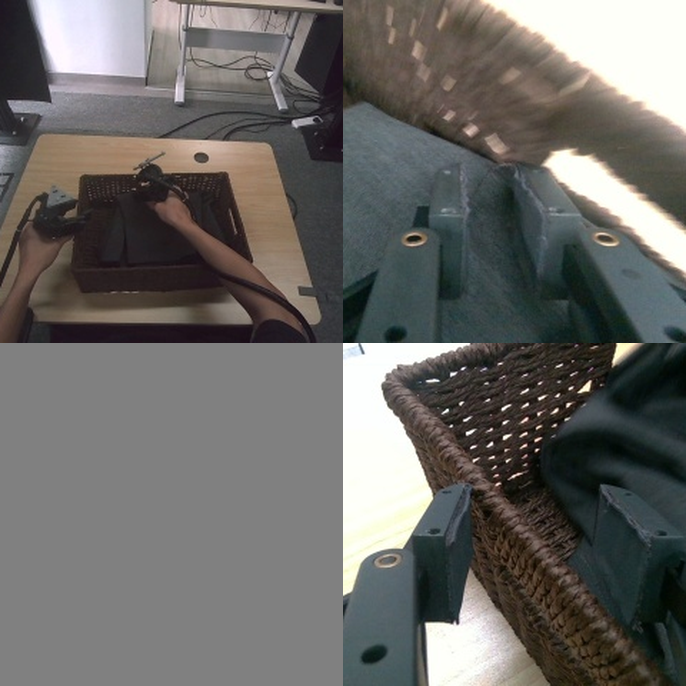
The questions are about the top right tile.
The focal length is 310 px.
Tell me the distance from the viewpoint to the spot at (452, 283). Round it.
Answer: 0.08 metres
Give me the range from the camera to the spot at (396, 313). Round it.
Answer: 0.05 metres
the depth at the spot at (506, 193)? Round it.
Answer: 0.13 metres
what depth is the spot at (489, 207) at
Round it.
Answer: 0.12 metres
Judging from the image, how far is the spot at (396, 313) from the spot at (506, 193)? Round it.
Answer: 0.08 metres
Could you estimate how far the spot at (413, 192) is from the camera? Round it.
Answer: 0.13 metres
How far is the spot at (356, 203) from me, looking through this camera? Round it.
Answer: 0.13 metres
Tell me if the spot at (343, 166) is nearer to the camera than 0.094 metres.
Answer: no
